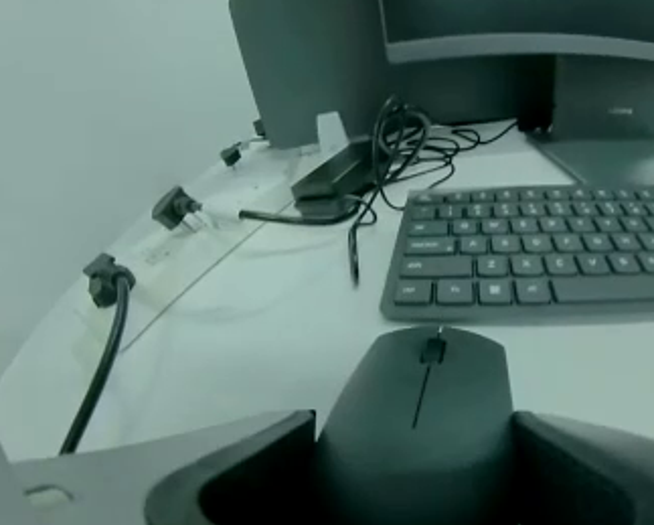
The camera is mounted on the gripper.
Input: Which is more close to camera, the point at column 274, row 5 or the point at column 363, row 483?
Output: The point at column 363, row 483
Input: Estimate how far from the lens the point at column 638, row 191 is. (Unit: meters) No need to be exact.
Output: 0.15 metres
Input: Tell me how far it is between the point at column 274, row 5 and the point at column 424, row 457. (Unit: meters) No need to be exact.
Output: 0.48 metres
Input: I need to know if the point at column 248, row 455 is closer than 0.19 metres to the camera. Answer yes or no.
Output: Yes
Input: Along the viewing direction, how far away is the point at column 486, row 69, in meters? No need to be exact.
Output: 0.34 metres
Input: Is it more than 0.04 metres from the camera to the point at column 424, row 457? Answer yes or no.
Output: Yes
Input: The point at column 276, row 250: less than 0.45 metres from camera? Answer yes or no.
Output: Yes
